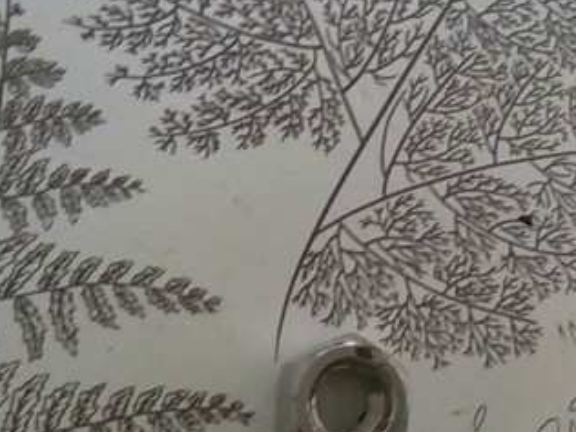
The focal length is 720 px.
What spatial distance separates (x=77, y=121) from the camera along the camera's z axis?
11.4 cm

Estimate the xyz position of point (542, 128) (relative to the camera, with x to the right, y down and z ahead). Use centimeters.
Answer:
(4.8, -1.7, 13.4)

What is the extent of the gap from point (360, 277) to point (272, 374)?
22 millimetres

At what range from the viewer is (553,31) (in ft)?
0.458

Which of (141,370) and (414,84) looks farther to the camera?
(414,84)

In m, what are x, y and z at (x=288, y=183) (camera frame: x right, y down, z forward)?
(0.000, -0.005, 0.119)

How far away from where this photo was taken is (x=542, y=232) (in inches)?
5.08

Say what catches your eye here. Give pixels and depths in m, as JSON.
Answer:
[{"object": "silvery hexagonal nut", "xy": [345, 401], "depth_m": 0.112}]

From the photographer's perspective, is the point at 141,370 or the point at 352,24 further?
the point at 352,24

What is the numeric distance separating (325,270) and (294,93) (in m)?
0.030

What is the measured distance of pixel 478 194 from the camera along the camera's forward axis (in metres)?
0.127

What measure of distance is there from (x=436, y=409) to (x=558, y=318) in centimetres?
3.0

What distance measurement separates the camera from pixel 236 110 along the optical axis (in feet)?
0.394

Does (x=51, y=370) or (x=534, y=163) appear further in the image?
(x=534, y=163)

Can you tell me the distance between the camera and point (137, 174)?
0.374 ft

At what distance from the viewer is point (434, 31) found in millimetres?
133

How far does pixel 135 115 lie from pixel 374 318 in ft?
0.162

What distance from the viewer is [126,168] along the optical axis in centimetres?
11.4
